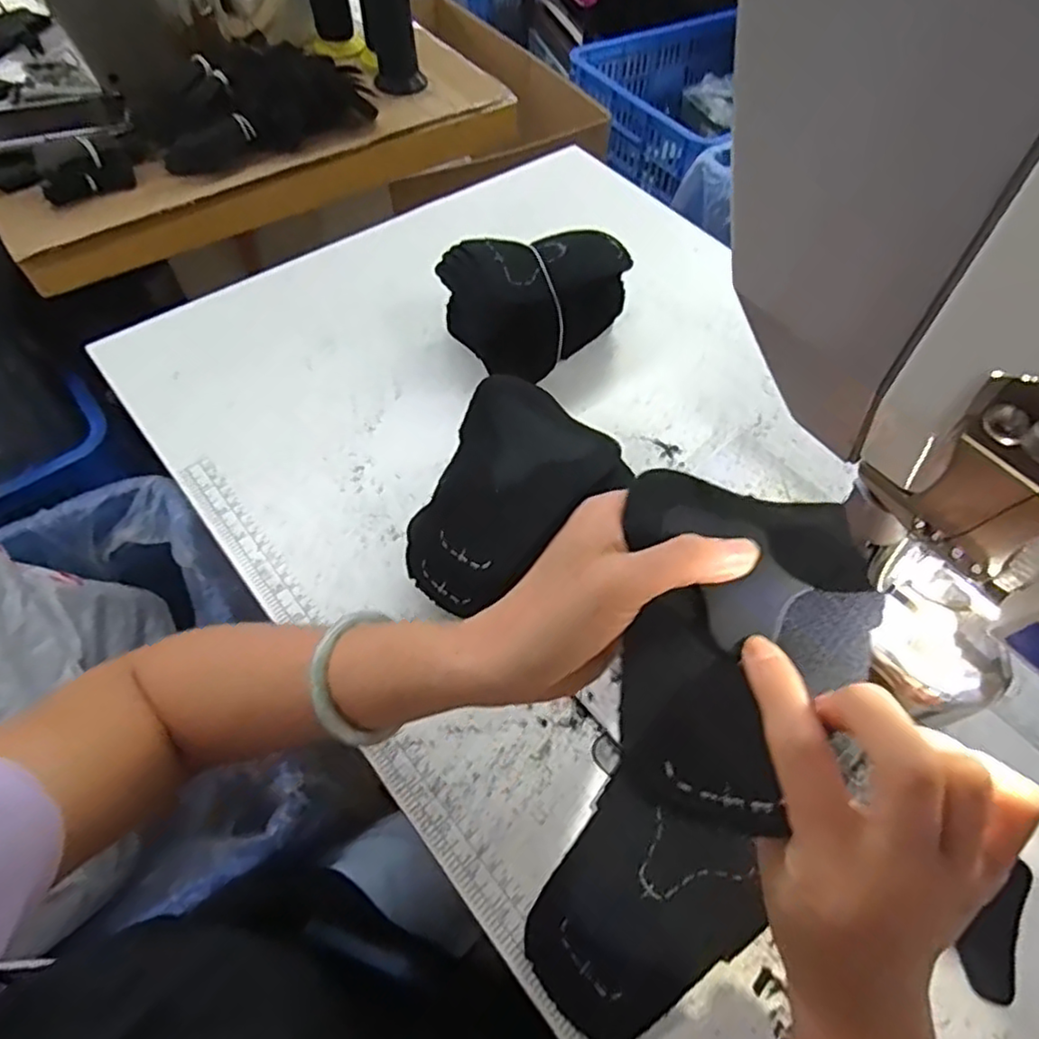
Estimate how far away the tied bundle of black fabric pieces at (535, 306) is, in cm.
56.5
